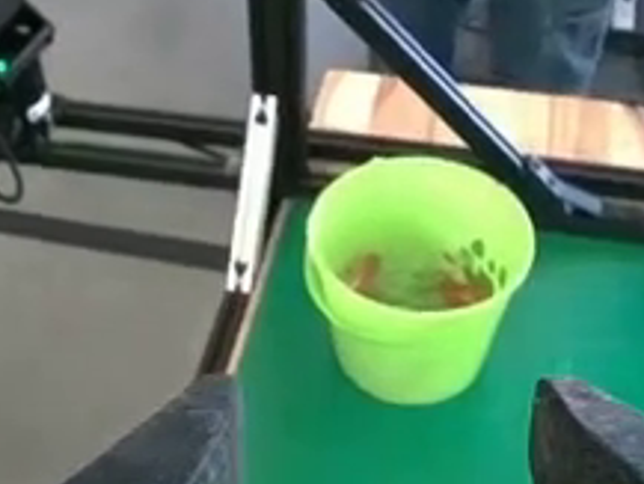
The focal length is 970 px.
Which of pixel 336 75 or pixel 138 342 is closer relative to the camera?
pixel 336 75

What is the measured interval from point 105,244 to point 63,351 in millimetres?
285

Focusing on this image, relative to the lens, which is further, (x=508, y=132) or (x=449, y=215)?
(x=508, y=132)

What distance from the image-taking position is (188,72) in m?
2.40

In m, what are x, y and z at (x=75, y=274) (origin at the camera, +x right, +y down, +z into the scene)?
(-0.491, 0.066, 1.925)

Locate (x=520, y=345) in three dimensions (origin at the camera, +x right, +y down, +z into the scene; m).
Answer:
(0.146, 0.077, 0.710)

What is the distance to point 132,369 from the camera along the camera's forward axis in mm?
1755

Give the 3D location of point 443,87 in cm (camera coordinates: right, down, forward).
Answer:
(9.1, -11.5, 72.8)

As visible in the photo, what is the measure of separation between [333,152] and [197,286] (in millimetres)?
1113

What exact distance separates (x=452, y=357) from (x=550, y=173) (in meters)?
0.21

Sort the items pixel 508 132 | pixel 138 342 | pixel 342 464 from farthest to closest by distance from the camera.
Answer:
pixel 138 342, pixel 508 132, pixel 342 464

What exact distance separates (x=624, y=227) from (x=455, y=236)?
0.565ft

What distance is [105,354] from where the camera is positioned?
1779 millimetres

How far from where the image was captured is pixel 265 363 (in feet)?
2.30

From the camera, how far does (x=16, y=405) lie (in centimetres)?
169.5

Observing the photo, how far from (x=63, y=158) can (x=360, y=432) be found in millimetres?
380

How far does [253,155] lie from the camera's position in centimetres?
75.6

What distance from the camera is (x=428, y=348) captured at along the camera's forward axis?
23.94 inches

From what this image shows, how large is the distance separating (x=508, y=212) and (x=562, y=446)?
56.5 cm

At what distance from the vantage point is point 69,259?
1.95m

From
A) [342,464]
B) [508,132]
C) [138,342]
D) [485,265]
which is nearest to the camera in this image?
[342,464]

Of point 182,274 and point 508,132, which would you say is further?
point 182,274

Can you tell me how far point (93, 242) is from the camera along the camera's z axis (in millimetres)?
1996
